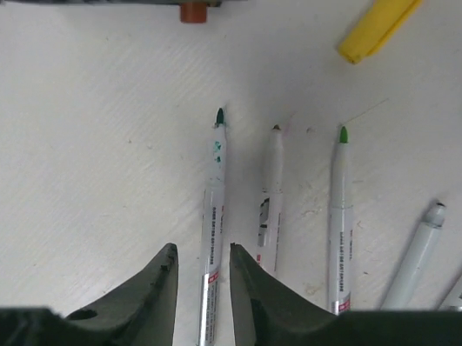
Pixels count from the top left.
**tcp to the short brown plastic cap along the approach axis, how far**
~0.059 m

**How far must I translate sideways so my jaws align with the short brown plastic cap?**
0.004 m to the left

